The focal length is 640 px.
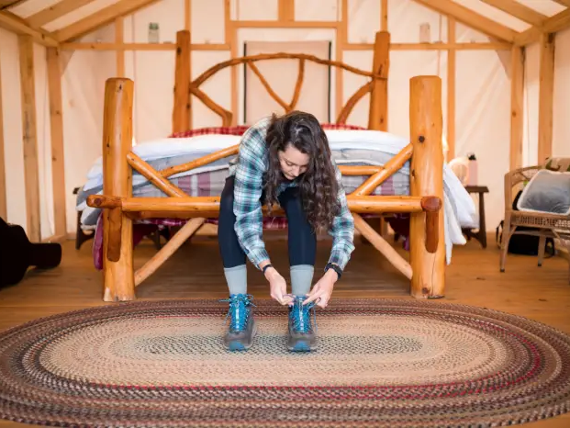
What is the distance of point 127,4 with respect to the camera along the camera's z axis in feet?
15.2

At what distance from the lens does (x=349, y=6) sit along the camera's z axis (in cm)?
477

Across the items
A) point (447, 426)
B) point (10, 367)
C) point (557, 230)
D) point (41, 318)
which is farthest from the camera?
point (557, 230)

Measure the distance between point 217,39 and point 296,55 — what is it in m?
0.64

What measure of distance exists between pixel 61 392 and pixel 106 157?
1228mm

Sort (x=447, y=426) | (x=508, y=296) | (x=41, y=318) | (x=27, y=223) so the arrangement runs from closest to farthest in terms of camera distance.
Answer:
(x=447, y=426) < (x=41, y=318) < (x=508, y=296) < (x=27, y=223)

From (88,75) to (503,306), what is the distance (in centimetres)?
352

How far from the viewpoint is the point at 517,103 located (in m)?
4.72

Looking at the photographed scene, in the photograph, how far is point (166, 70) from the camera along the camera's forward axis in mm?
4750

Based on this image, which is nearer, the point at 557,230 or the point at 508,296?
the point at 508,296

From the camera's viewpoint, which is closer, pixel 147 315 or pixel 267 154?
pixel 267 154

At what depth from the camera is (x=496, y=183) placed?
4.85m

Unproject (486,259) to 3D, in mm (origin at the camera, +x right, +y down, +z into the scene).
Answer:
(1149, 260, 3681)

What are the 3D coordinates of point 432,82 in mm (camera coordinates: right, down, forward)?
(584, -520, 2541)

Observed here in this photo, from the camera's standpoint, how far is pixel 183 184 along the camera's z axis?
2.61 meters

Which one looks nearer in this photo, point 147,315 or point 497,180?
point 147,315

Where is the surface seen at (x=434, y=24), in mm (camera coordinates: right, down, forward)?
(1113, -1410, 4784)

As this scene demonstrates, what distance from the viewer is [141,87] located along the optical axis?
478cm

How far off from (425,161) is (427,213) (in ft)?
0.71

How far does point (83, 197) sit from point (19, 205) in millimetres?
1625

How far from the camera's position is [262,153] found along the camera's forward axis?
178 centimetres

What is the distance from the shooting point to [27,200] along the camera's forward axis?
14.0ft

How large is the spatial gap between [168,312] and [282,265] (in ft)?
4.08
